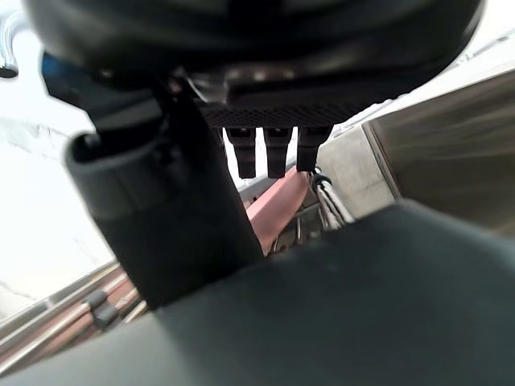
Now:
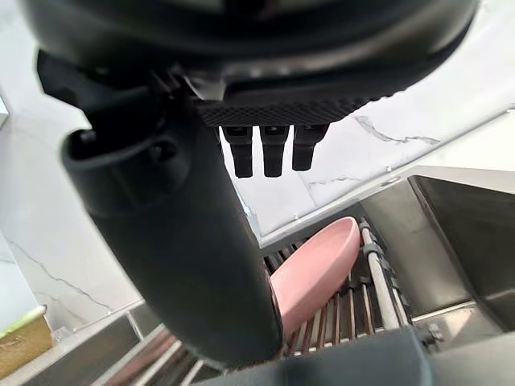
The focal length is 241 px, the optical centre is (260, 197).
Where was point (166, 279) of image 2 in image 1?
on the gripper
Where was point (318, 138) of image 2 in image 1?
on the gripper
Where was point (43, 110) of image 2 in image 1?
out of view
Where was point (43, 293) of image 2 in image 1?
out of view
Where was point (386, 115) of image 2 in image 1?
hidden
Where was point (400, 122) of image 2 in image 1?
hidden
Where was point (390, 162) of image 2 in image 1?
hidden
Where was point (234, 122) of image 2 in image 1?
on the gripper
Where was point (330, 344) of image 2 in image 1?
hidden
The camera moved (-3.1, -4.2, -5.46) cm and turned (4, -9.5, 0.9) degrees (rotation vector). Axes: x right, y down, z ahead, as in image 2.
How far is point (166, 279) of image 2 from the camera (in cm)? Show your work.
Match in image 1: it moves with the camera, so can't triangulate
Depth ≈ 6.1 cm
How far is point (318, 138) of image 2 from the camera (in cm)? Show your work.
Match in image 1: it moves with the camera, so can't triangulate
Depth ≈ 11.9 cm
